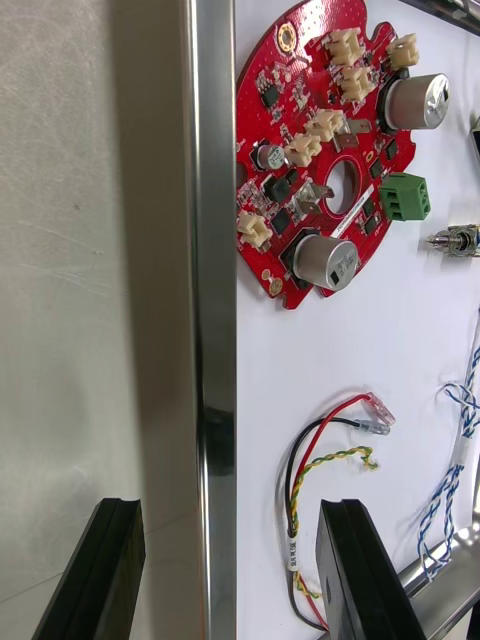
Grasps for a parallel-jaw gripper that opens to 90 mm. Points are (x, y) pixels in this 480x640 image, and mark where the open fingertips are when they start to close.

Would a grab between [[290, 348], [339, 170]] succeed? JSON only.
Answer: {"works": true}

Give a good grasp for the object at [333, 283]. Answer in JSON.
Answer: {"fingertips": [[304, 315], [326, 204]]}

